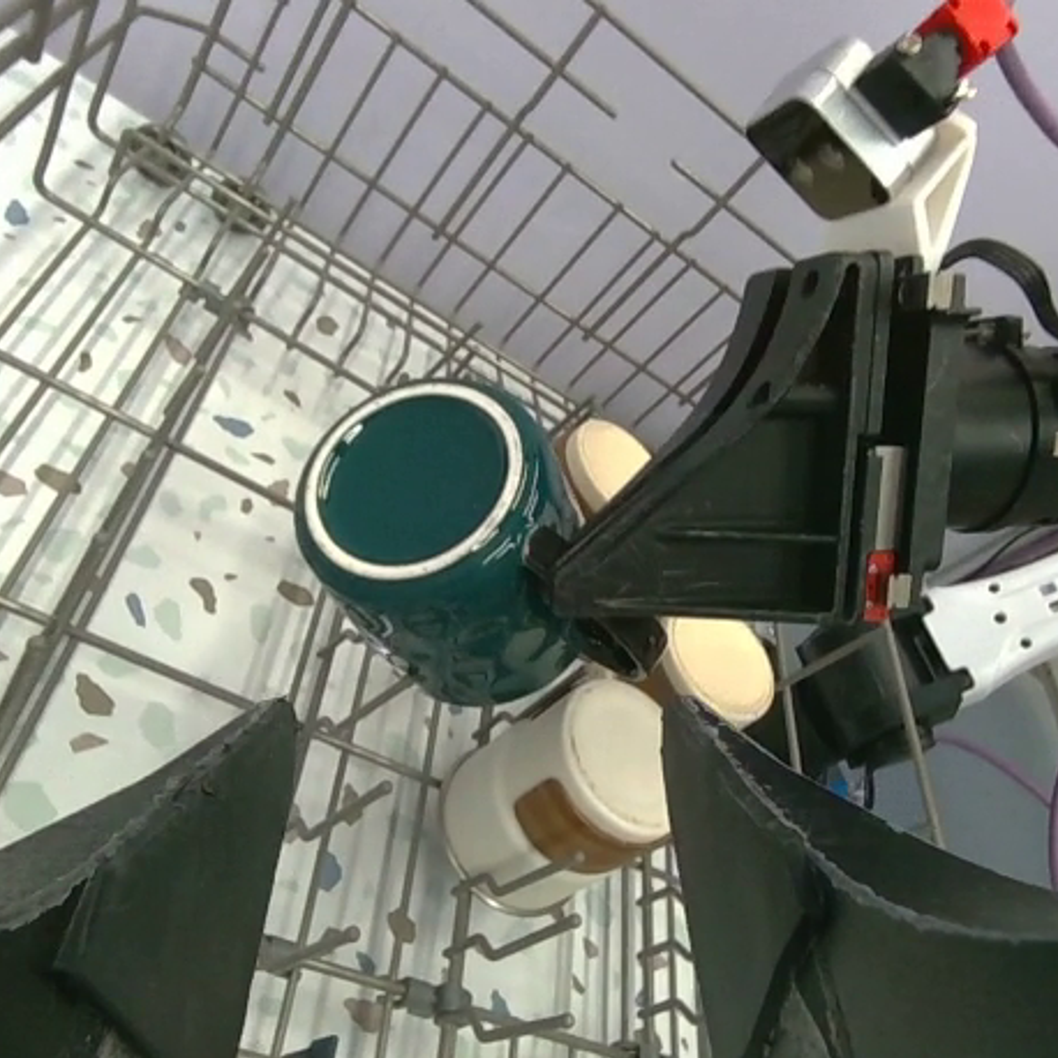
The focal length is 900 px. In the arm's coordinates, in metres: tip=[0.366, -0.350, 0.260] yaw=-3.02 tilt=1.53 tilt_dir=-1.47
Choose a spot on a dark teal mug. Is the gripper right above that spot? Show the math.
Dark teal mug: pixel (430, 486)
Going straight down, the gripper lands at: (89, 1012)
Offset right in the picture ≈ 0.021 m
Offset up in the picture ≈ 0.116 m
Picture right, in the arm's axes = (cos(yaw), sin(yaw)) = (cos(-3.02), sin(-3.02)) = (-0.993, -0.121)
Picture up, in the arm's axes = (-sin(yaw), cos(yaw)) = (0.121, -0.993)
Move = offset right * picture right + offset up * picture up = 0.021 * (-0.993, -0.121) + 0.116 * (0.121, -0.993) = (-0.007, -0.118) m
Target = tip + move = (0.366, -0.350) + (-0.007, -0.118) = (0.359, -0.468) m
Distance to move = sqrt((-0.007)^2 + (-0.118)^2) = 0.118 m
Lined up (within 0.02 m)? 0.118 >= 0.02, so no
